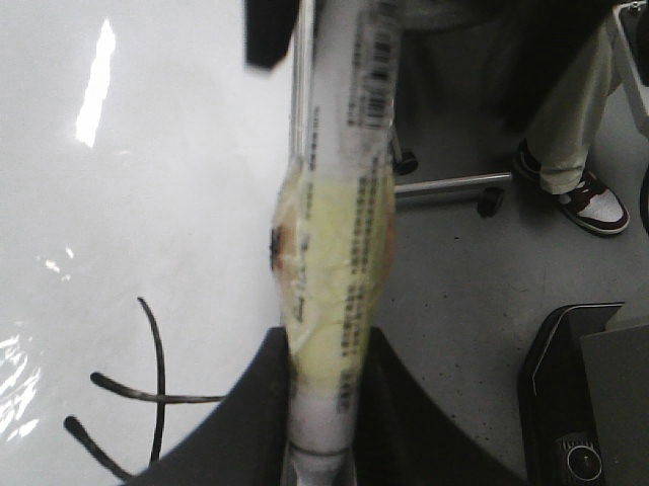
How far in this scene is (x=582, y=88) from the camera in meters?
0.847

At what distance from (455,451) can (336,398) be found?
0.095 feet

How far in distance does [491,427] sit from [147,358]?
3.143 ft

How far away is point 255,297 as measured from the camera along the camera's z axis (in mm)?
243

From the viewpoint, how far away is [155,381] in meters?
0.202

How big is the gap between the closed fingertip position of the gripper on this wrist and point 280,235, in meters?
0.039

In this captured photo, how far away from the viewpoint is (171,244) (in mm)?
224

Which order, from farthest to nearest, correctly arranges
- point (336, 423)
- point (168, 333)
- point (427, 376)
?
point (427, 376) → point (168, 333) → point (336, 423)

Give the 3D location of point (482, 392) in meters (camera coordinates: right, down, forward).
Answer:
(0.323, 0.349, 1.035)

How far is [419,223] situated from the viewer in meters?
1.236

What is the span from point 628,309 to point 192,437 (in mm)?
990

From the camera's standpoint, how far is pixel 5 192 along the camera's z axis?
7.38 inches

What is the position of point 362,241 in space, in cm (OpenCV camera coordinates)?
(0.6, 0.3, 8.5)

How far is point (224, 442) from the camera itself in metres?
0.070

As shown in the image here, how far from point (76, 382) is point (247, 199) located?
0.114m

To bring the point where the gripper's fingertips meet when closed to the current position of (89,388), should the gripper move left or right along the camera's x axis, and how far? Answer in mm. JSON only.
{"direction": "left", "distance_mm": 86}

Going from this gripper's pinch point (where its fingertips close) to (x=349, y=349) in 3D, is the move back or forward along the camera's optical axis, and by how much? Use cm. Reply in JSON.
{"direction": "back", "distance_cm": 2.5}

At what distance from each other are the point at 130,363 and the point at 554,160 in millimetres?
980

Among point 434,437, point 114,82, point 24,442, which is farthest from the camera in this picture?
point 114,82

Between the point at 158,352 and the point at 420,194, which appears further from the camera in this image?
the point at 420,194

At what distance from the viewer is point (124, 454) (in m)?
0.187

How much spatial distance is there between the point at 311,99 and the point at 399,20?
1.7 centimetres

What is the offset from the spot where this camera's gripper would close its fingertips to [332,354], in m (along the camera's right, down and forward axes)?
(0.002, -0.009, -0.026)

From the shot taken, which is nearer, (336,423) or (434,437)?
(434,437)

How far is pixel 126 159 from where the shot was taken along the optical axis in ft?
0.731

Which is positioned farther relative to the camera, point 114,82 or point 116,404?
point 114,82

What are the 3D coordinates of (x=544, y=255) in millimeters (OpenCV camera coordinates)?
(497, 74, 1142)
